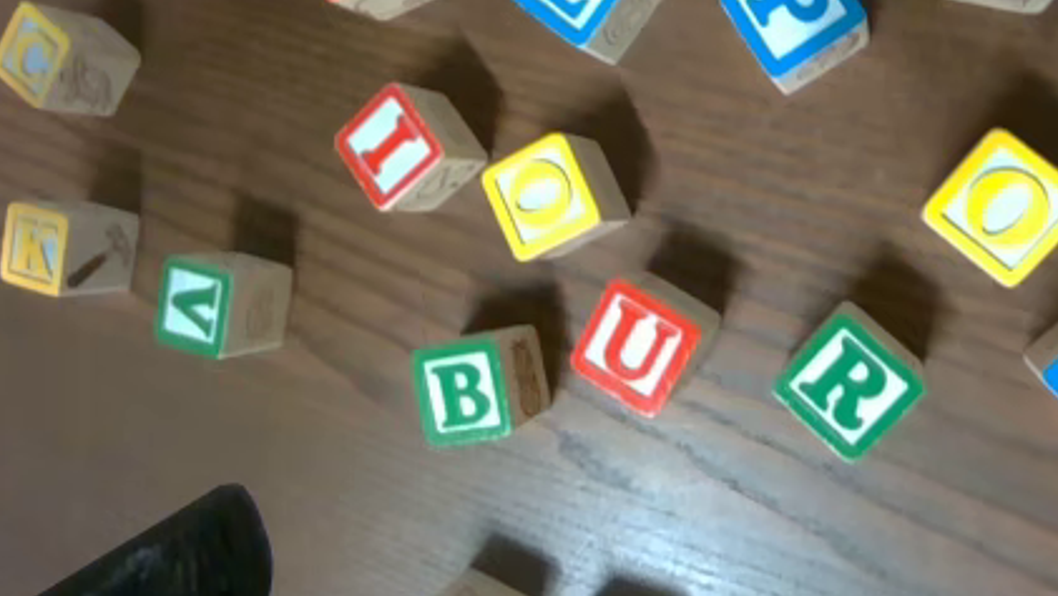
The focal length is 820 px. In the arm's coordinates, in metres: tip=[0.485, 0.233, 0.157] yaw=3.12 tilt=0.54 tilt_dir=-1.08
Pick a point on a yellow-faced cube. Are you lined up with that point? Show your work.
Yellow-faced cube: pixel (1003, 209)
Going straight down, the gripper lands at: (788, 382)
Error right in the picture ≈ 0.054 m
Error up in the picture ≈ 0.046 m
Picture right, in the arm's axes = (cos(yaw), sin(yaw)) = (cos(3.12), sin(3.12)) = (-1.000, 0.022)
Picture up, in the arm's axes = (-sin(yaw), cos(yaw)) = (-0.022, -1.000)
Move = error right · picture right + error up · picture up = 0.054 · (-1.000, 0.022) + 0.046 · (-0.022, -1.000) = (-0.055, -0.045) m
Goal = tip + move = (0.485, 0.233) + (-0.055, -0.045) = (0.430, 0.188) m
Distance to move = √((-0.055)² + (-0.045)²) = 0.071 m
Lined up (within 0.02 m)? 0.071 ≥ 0.02, so no
